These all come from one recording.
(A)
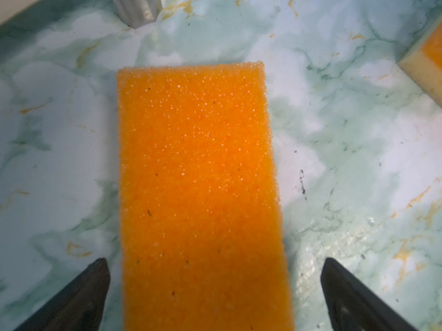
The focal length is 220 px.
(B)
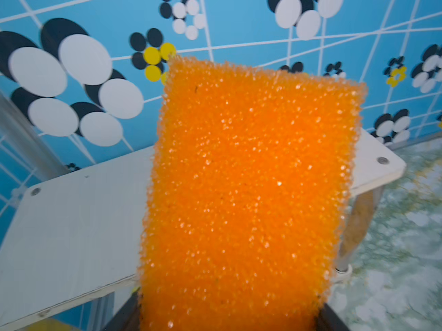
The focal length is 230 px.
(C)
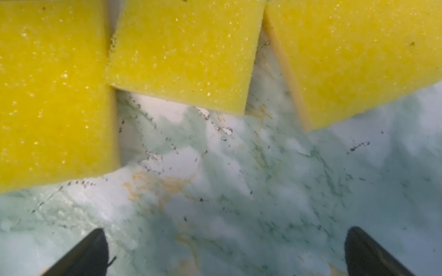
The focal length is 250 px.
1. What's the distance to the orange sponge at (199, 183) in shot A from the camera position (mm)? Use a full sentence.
The depth at the orange sponge at (199, 183) in shot A is 98 millimetres.
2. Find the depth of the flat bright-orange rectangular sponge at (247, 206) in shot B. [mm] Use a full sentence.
From the lens, the flat bright-orange rectangular sponge at (247, 206) in shot B is about 72 millimetres away.
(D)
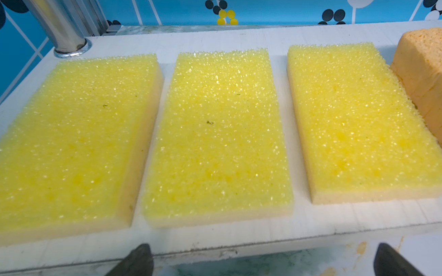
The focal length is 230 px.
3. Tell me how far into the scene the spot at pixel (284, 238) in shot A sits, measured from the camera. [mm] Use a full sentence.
From the lens, the spot at pixel (284, 238) in shot A is about 117 millimetres away.
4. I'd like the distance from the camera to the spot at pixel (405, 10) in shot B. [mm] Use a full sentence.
Looking through the camera, the spot at pixel (405, 10) in shot B is about 516 millimetres away.
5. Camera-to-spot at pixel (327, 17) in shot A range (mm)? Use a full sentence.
The spot at pixel (327, 17) in shot A sits 128 millimetres from the camera.
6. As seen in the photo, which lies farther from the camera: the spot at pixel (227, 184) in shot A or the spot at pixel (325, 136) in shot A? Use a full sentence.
Between the spot at pixel (227, 184) in shot A and the spot at pixel (325, 136) in shot A, the one lying at greater depth is the spot at pixel (325, 136) in shot A.
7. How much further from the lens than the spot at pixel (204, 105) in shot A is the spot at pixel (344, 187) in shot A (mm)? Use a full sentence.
The depth gap between the spot at pixel (204, 105) in shot A and the farther spot at pixel (344, 187) in shot A is 23 millimetres.
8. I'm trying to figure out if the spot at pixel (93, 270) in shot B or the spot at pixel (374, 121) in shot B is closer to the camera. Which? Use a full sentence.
For the spot at pixel (93, 270) in shot B versus the spot at pixel (374, 121) in shot B, closer to the camera is the spot at pixel (93, 270) in shot B.
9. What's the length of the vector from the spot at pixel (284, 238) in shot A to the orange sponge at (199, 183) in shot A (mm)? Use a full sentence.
The Euclidean distance from the spot at pixel (284, 238) in shot A to the orange sponge at (199, 183) in shot A measures 54 millimetres.
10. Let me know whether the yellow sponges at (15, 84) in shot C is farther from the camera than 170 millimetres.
No.
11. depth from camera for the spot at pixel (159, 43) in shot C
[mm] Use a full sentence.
Looking through the camera, the spot at pixel (159, 43) in shot C is about 111 millimetres away.
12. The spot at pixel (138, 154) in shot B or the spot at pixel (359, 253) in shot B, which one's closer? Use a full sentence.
Of the spot at pixel (138, 154) in shot B and the spot at pixel (359, 253) in shot B, the one nearer the lens is the spot at pixel (138, 154) in shot B.
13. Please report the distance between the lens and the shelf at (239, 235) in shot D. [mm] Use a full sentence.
The shelf at (239, 235) in shot D is at a depth of 113 millimetres.
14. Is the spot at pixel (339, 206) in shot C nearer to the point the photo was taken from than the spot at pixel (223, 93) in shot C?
No.
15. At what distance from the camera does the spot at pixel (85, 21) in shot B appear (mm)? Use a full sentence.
From the lens, the spot at pixel (85, 21) in shot B is about 422 millimetres away.
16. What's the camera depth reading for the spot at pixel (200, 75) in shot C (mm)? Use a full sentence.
Looking through the camera, the spot at pixel (200, 75) in shot C is about 111 millimetres away.
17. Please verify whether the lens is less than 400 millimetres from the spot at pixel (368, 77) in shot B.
No.
